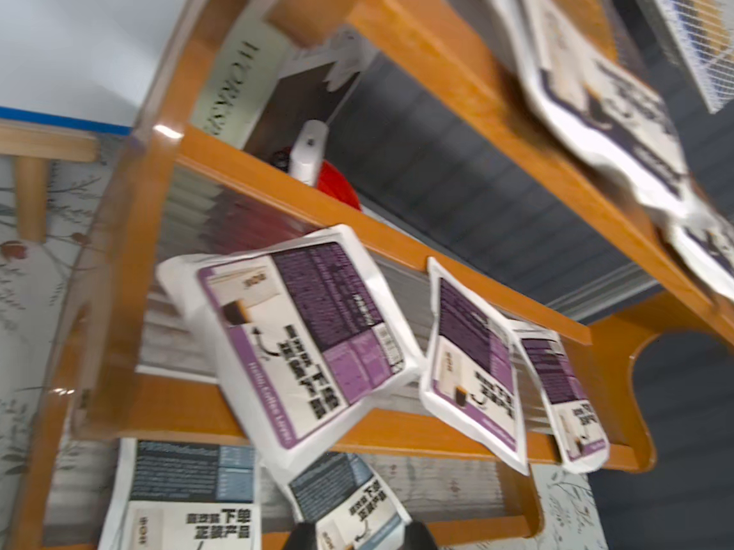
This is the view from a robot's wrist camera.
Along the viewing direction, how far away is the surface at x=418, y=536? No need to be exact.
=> Approx. 8cm.
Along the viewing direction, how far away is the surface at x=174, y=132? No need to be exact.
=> Approx. 17cm.
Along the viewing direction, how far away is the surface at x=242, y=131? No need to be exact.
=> Approx. 28cm.
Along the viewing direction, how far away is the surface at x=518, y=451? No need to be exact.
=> Approx. 28cm.
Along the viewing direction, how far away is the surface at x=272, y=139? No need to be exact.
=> Approx. 32cm.
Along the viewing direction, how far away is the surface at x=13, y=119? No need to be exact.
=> Approx. 24cm.
